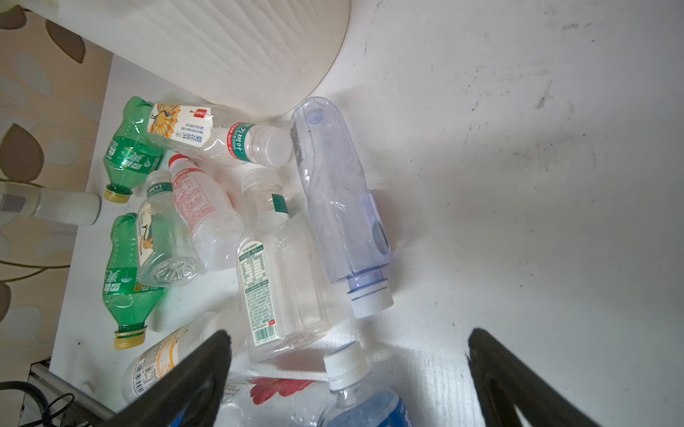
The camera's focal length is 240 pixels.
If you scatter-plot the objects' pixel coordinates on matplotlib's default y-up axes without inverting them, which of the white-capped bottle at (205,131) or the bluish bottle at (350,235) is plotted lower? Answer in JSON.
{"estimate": "the white-capped bottle"}

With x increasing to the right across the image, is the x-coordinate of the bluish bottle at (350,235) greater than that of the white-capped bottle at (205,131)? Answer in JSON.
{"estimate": "yes"}

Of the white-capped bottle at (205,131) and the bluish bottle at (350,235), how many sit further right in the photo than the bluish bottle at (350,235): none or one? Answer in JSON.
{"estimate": "none"}

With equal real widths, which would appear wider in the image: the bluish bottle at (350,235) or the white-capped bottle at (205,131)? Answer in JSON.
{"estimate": "the bluish bottle"}

